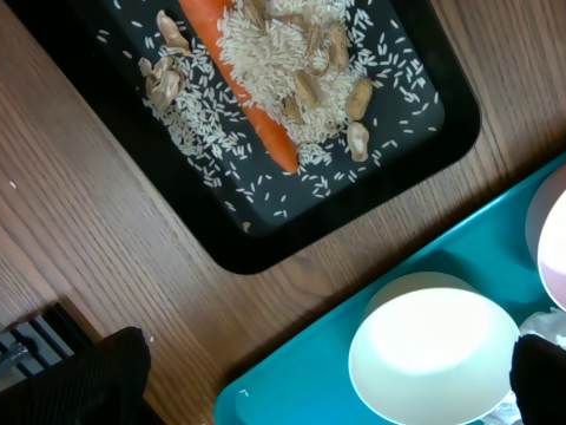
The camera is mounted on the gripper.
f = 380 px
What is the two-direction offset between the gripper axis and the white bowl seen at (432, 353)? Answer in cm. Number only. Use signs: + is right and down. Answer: (+8.2, +16.6)
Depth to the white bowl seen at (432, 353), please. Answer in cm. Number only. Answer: 31.0
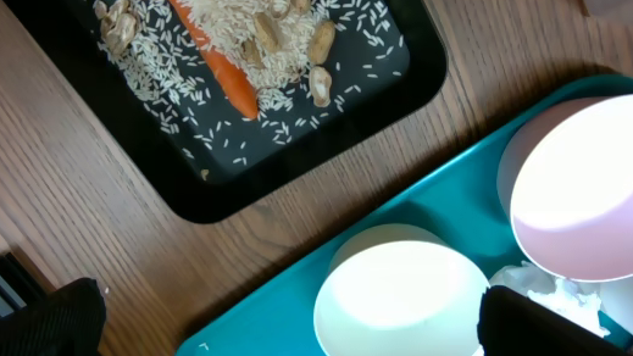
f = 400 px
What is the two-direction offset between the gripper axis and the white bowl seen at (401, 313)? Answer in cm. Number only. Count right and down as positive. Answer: (+8.6, +17.2)
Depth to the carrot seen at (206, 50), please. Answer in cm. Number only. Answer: 23.0
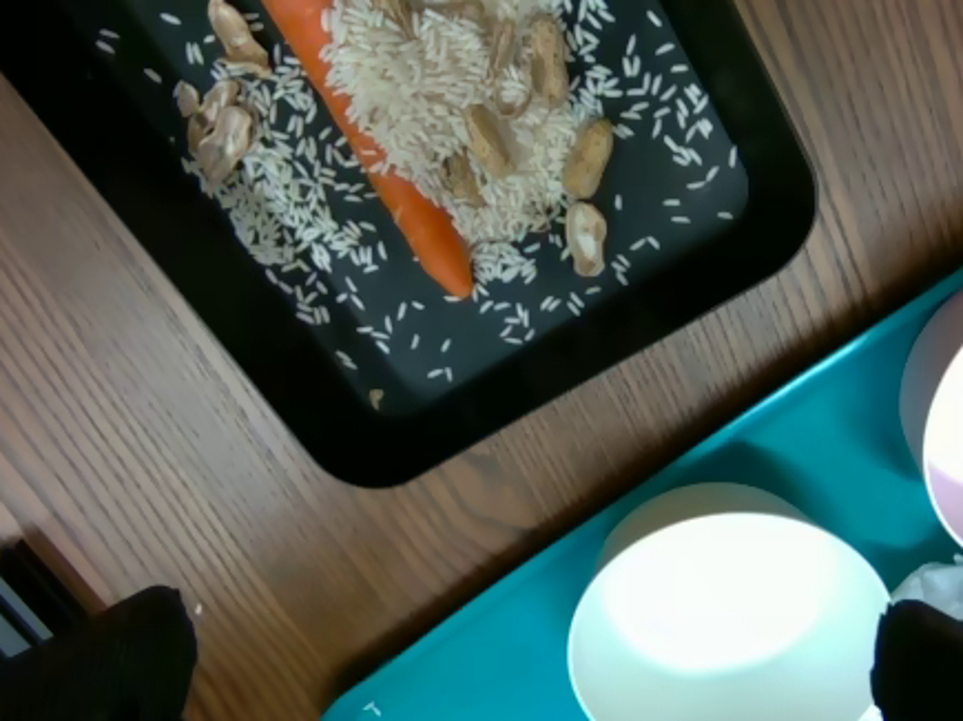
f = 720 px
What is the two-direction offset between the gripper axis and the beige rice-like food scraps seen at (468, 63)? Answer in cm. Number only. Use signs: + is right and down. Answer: (-2.0, -6.1)
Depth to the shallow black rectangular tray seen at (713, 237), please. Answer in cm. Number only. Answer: 25.6
